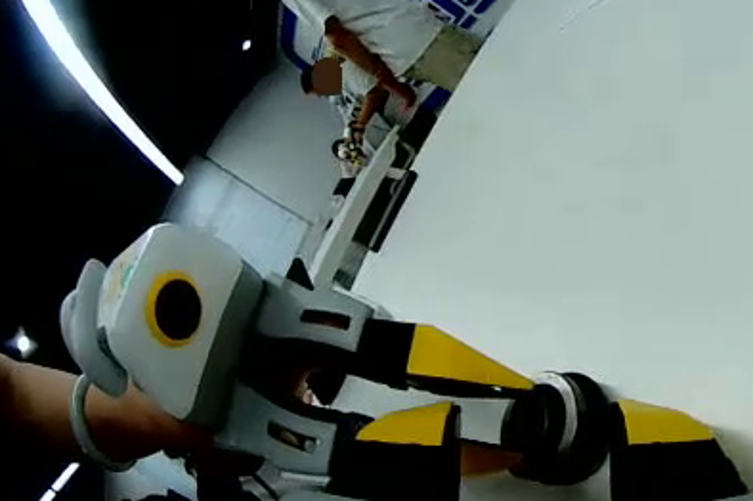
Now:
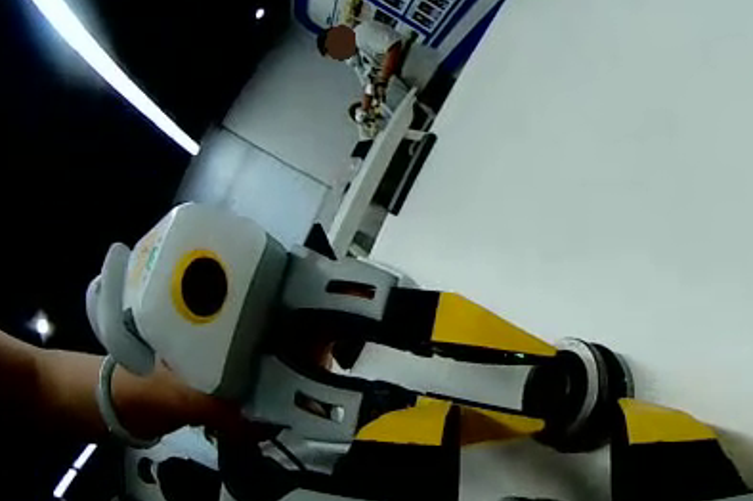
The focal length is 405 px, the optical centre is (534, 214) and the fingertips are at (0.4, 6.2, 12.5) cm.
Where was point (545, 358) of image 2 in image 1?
[523, 391]
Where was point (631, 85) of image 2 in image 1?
[607, 121]
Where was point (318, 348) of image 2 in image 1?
[292, 378]
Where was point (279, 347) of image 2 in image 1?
[253, 375]
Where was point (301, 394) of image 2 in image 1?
[274, 424]
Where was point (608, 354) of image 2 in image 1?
[587, 383]
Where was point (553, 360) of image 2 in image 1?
[530, 393]
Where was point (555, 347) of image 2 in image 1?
[532, 380]
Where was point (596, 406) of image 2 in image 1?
[573, 438]
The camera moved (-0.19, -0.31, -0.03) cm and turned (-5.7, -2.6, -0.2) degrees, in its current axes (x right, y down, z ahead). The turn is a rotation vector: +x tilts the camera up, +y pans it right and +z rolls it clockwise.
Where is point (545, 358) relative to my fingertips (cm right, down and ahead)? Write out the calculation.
Same point in image 1: (523, 391)
Lens distortion: too large to triangulate
Depth ≈ 13.9 cm
Right of the camera ≈ 0.4 cm
Down from the camera ≈ 5.2 cm
From the fingertips = (right, down, depth) - fingertips = (0.4, 5.2, 13.9) - (0.4, 6.2, 12.5) = (0.0, -1.0, 1.4) cm
Between the fingers? maybe
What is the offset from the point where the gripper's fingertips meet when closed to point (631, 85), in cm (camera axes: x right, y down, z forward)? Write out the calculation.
Same point in image 1: (607, 121)
Lens distortion: small
With the camera's turn undone = (607, 121) rotated by (5.7, 2.6, 0.2) degrees = (629, 77)
Disparity in y = 77 - 85 = -8 px, too small to triangulate
Depth ≈ 23.3 cm
Right of the camera ≈ 5.9 cm
Down from the camera ≈ -7.9 cm
From the fingertips = (right, down, depth) - fingertips = (5.9, -7.9, 23.3) - (0.4, 6.2, 12.5) = (5.5, -14.1, 10.8) cm
Between the fingers? no
